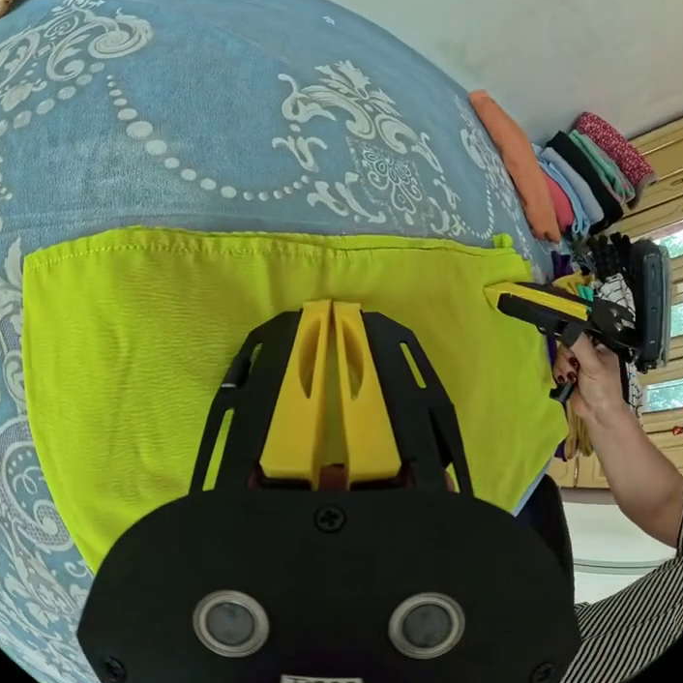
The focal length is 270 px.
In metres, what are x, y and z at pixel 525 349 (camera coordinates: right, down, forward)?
(0.372, 0.024, 0.480)

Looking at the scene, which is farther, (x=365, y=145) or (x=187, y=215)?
(x=365, y=145)

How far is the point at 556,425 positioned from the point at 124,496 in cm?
80.1

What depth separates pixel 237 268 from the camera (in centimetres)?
17.8

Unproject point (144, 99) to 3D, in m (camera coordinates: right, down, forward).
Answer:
(-0.209, -0.251, 0.164)

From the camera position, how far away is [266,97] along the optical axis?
246 mm

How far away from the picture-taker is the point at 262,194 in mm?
239

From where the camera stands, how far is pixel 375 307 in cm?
29.3

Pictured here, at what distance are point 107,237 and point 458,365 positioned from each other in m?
0.389

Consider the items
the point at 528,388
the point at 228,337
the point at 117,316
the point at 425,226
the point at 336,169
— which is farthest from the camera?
the point at 528,388

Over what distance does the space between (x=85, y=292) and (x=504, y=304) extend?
49.6 cm

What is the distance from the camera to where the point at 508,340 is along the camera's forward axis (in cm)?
44.9

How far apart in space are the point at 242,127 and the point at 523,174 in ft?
3.064

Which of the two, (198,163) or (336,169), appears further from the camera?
(336,169)

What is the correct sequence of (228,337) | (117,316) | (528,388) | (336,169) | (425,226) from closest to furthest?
(117,316) → (228,337) → (336,169) → (425,226) → (528,388)

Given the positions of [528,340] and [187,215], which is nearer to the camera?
[187,215]

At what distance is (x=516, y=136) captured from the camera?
702mm

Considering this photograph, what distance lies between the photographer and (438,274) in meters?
0.363

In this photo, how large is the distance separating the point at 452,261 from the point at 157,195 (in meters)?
0.392

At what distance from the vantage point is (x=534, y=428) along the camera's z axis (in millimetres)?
482

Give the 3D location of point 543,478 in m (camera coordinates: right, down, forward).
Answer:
(0.534, 0.375, 0.560)

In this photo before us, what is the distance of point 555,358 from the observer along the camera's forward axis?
0.635 m

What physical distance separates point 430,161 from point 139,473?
0.606 metres
